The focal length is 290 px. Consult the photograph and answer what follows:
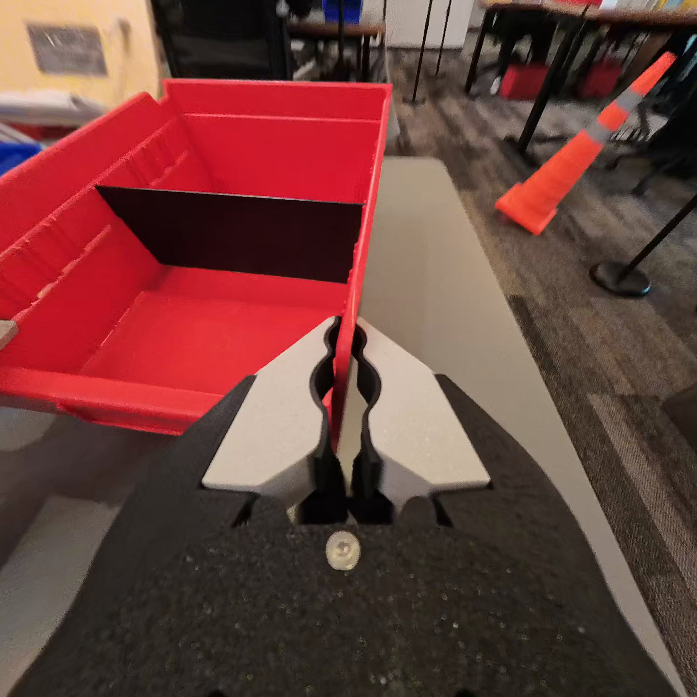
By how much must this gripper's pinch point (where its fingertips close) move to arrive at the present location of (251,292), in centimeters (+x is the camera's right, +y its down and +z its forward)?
(-8.2, -3.3, 9.8)

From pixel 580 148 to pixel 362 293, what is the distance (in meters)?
1.709

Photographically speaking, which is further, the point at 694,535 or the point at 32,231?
the point at 694,535

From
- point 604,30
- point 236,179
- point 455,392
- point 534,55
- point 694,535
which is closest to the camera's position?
point 455,392

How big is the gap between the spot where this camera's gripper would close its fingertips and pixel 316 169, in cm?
22.9

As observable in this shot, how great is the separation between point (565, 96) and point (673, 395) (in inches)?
164.90

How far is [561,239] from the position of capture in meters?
1.603

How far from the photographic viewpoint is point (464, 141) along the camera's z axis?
97.32 inches

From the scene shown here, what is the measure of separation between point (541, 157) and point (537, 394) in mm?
2903

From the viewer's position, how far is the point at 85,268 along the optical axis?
20.8 cm

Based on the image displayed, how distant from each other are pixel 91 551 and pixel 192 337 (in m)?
0.145

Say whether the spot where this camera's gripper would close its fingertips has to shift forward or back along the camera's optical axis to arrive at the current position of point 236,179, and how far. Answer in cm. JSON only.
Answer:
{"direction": "forward", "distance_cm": 16.6}

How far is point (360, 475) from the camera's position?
20.6 centimetres

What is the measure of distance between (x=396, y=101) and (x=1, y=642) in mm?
4197

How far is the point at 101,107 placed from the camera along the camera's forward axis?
0.313m

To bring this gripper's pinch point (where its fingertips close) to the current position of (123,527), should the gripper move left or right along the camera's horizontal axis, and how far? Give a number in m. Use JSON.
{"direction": "left", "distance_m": 0.043}

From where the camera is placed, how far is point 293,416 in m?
0.080

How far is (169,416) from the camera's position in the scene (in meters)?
0.133

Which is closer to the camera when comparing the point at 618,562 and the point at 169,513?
the point at 169,513

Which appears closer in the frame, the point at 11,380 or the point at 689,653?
the point at 11,380

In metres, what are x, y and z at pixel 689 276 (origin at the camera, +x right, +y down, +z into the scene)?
(1.665, -0.354, 1.429)

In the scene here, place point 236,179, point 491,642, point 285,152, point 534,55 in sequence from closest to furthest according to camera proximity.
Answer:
1. point 491,642
2. point 285,152
3. point 236,179
4. point 534,55

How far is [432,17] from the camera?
426.8 centimetres

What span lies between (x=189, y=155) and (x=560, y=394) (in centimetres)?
120.8

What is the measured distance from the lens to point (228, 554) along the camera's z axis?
4.9 centimetres

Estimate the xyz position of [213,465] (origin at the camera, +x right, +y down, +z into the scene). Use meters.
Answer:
(-0.031, 0.027, 0.068)

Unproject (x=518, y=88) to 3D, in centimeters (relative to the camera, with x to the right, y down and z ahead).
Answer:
(186.1, -283.6, 319.3)
